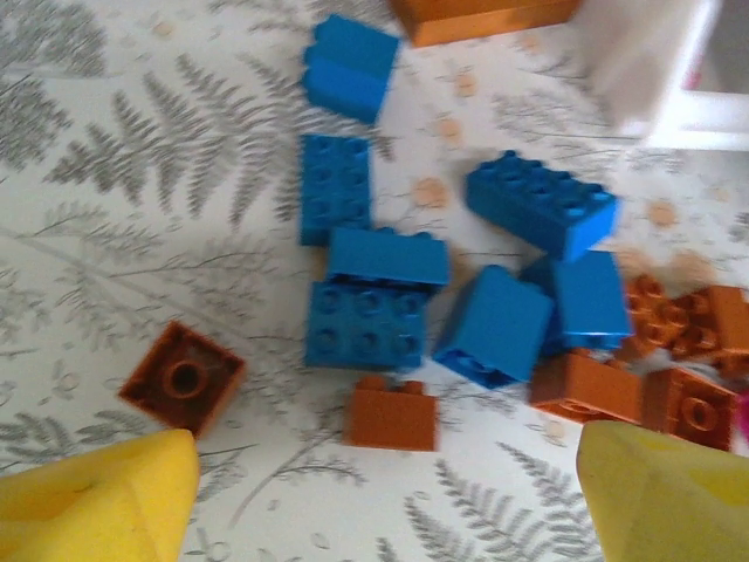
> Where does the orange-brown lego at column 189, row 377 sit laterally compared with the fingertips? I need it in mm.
Left by 73 mm.
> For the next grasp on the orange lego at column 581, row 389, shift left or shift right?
Right.
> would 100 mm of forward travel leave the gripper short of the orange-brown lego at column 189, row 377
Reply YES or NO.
NO.
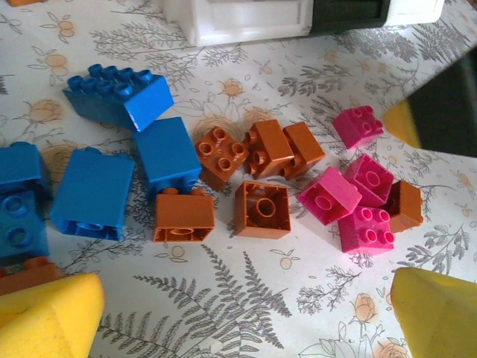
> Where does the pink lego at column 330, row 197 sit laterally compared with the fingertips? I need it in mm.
Right by 59 mm.
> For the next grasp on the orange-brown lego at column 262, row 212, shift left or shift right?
Right.
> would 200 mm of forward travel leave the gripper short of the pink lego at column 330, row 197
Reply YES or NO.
NO.
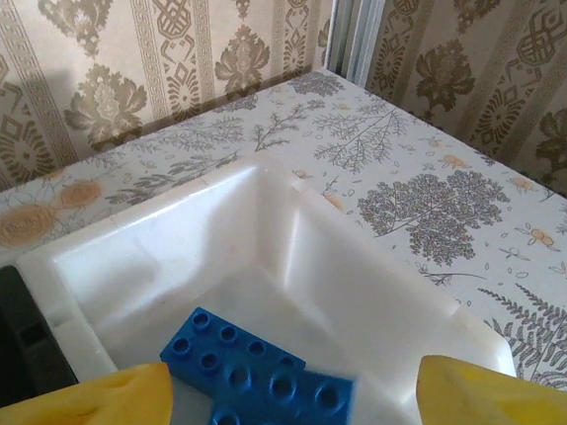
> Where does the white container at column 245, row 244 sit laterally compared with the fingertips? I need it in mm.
Left by 26 mm.
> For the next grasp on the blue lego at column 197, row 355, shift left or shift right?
Left.
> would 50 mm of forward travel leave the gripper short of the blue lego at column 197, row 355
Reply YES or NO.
YES.
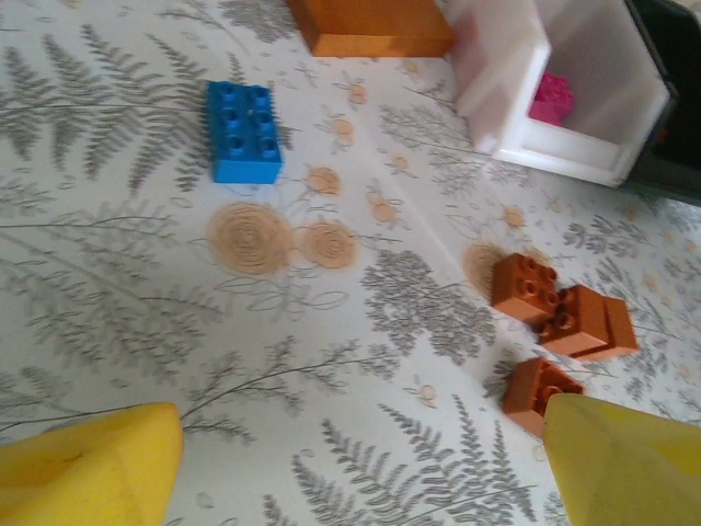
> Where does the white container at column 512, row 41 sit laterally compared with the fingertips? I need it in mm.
Right by 96 mm.
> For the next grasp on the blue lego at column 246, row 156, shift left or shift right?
Left.
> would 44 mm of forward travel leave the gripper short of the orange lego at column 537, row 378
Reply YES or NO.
YES.
